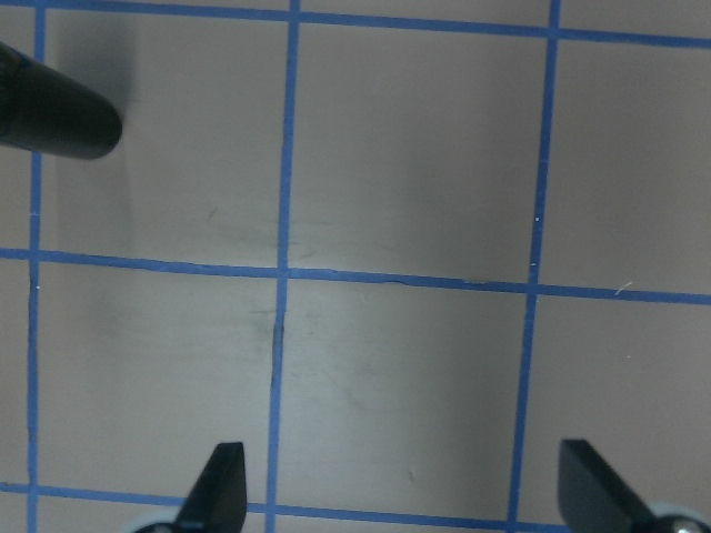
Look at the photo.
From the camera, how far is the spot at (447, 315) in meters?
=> About 0.497 m
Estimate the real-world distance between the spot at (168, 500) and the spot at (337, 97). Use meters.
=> About 0.430 m
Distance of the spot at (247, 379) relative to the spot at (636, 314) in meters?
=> About 0.382 m
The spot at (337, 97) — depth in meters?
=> About 0.482 m
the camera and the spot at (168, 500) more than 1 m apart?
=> No
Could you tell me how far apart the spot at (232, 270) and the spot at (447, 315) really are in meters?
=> About 0.212 m
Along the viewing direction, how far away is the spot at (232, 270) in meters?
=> About 0.496 m
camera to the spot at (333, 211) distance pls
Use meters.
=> About 0.490 m
